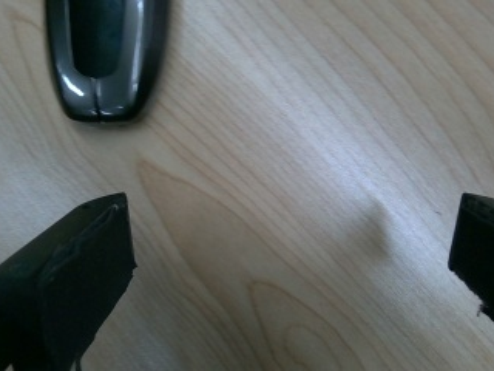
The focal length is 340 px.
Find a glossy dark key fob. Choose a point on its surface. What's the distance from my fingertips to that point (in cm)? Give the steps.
Where the fingertips would meet: at (286, 211), depth ≈ 11.2 cm
Glossy dark key fob: at (107, 34), depth ≈ 10.5 cm
Forward = object depth − fingertip depth = 10.5 − 11.2 = -0.7 cm
Right of the fingertips ≈ -5.7 cm
Down from the fingertips ≈ -5.6 cm
Distance = √(forward² + right² + down²) = √((-0.7)² + (-5.7)² + (-5.6)²) = 8.0 cm
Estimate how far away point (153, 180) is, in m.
0.120
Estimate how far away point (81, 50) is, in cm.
10.4
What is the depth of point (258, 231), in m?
0.120
